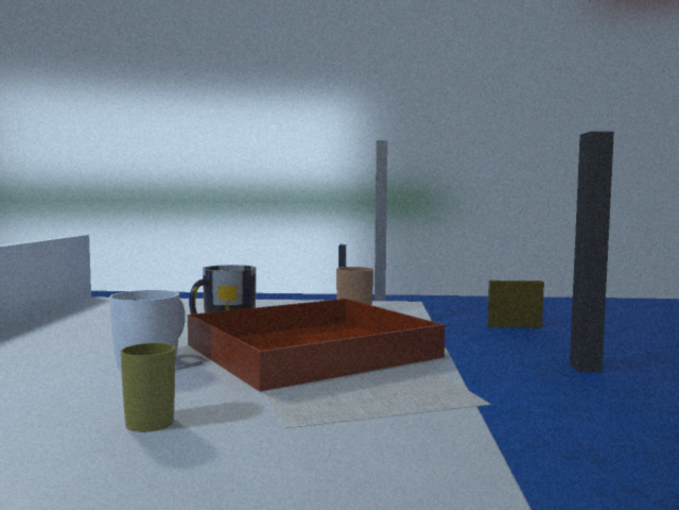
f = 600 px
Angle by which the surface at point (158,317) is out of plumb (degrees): 1
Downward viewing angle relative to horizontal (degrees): 6
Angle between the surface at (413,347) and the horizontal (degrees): 90
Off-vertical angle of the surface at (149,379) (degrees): 1
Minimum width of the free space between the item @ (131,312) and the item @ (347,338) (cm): 1.1
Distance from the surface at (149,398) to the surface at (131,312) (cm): 20.8
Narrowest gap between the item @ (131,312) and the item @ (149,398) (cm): 15.2
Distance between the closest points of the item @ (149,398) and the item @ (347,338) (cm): 10.6
